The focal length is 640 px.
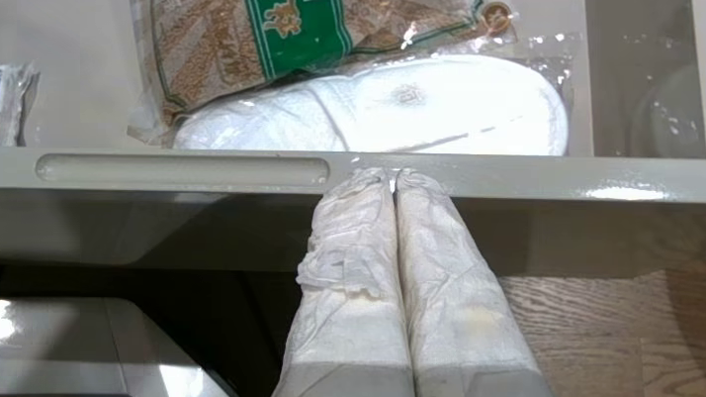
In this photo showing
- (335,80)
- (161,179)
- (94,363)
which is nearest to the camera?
(161,179)

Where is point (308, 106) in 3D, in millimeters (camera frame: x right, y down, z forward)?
(-24, -54, 383)

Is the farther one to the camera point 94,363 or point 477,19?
point 94,363

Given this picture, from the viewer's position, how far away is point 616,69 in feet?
1.227

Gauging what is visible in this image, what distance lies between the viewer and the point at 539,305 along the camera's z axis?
75.4 cm

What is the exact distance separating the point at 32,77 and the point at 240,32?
0.531ft

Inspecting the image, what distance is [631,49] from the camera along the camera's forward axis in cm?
35.0

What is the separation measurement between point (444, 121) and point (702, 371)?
0.547m

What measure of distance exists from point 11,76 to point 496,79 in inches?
12.89

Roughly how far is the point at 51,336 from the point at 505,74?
1.484ft

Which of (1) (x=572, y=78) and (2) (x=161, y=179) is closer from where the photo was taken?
(2) (x=161, y=179)

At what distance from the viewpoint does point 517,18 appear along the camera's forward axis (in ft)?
1.388

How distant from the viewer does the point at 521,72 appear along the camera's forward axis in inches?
15.26

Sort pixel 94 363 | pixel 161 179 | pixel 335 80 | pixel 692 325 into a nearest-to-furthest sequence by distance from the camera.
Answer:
1. pixel 161 179
2. pixel 335 80
3. pixel 94 363
4. pixel 692 325

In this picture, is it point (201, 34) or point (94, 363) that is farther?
point (94, 363)

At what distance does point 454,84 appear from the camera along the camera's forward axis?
0.384 metres

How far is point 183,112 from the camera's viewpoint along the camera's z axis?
414 millimetres

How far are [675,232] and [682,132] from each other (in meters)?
0.045

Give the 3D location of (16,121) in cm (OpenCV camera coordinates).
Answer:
(-22.8, -5.2, 43.6)

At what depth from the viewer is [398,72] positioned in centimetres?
38.7

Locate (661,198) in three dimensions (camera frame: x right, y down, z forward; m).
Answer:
(0.120, 0.000, 0.249)

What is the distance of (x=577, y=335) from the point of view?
2.435 ft

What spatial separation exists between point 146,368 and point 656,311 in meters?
0.569
